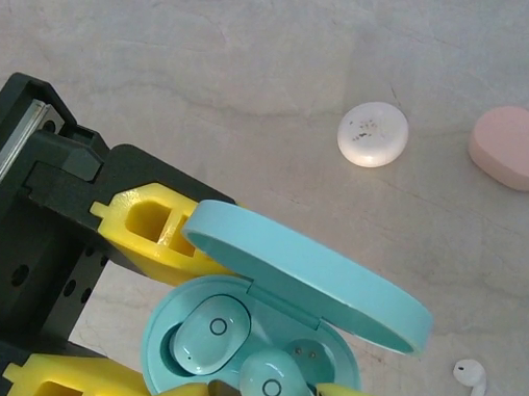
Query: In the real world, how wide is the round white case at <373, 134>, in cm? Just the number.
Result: 4.9
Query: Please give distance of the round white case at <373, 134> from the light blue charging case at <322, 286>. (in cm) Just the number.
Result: 23.8
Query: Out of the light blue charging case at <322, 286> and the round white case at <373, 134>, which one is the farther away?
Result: round white case
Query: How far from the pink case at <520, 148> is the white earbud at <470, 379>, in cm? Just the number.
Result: 14.6
